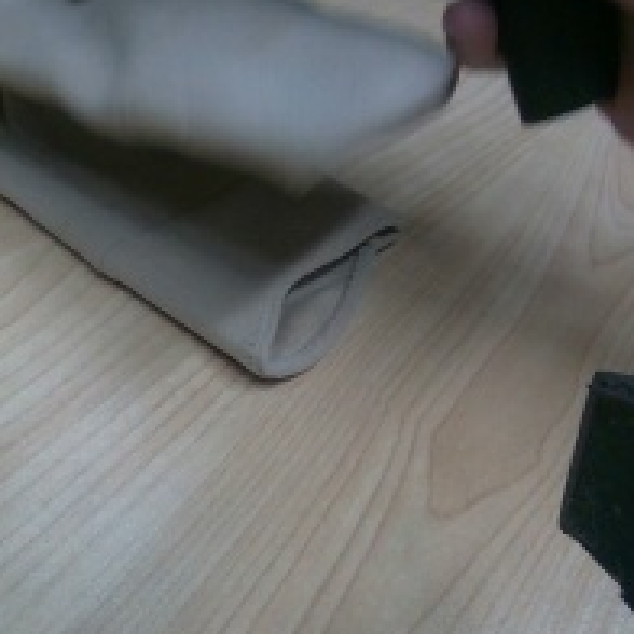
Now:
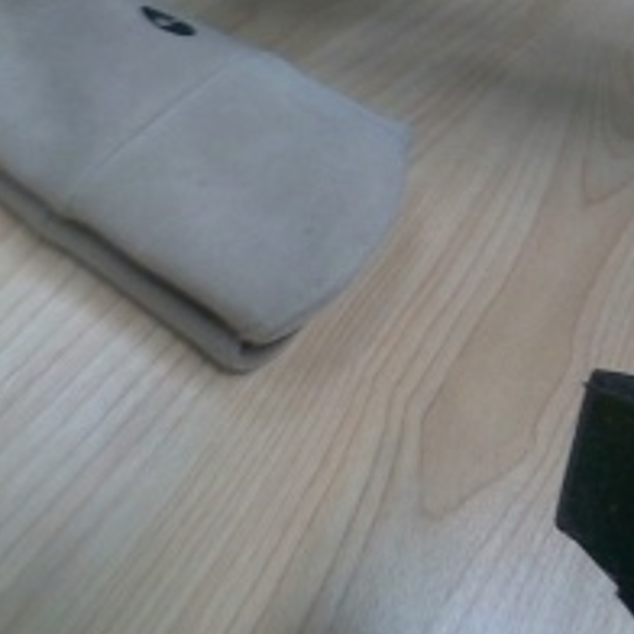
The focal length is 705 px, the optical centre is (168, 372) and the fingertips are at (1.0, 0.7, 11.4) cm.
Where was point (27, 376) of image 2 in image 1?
[78, 384]
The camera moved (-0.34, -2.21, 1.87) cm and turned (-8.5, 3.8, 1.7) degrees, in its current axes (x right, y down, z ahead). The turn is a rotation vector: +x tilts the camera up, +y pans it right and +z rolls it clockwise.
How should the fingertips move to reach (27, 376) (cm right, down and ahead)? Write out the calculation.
Same point in image 1: (78, 384)
Lens distortion: small
Corrected for the turn = (78, 384) rotated by (8.5, -3.8, -1.7) degrees = (28, 282)
Disparity in y = 282 − 376 = -94 px
Pixels from centre = 282 − 372 = -90 px
Depth = (focal length × move down − pixels from centre × move ahead) ÷ disparity = (705 × (-2.21) − (-90) × 1.87) ÷ (-94) = (-1558.05 − (-168.3)) ÷ (-94) = -1389.75 ÷ (-94) = 14.8 cm
Right of the camera = (x − centre x) × depth ÷ focal length = (27 − 168) × 14.8 ÷ 705 = -3.0 cm
Down from the camera = (y − centre y) × depth ÷ focal length = (376 − 372) × 14.8 ÷ 705 = 0.1 cm
Offset = (right, down, depth) − fingertips = (-3.0, 0.1, 14.8) − (1.0, 0.7, 11.4) = (-4.0, -0.6, 3.4) cm
Between the fingers? no
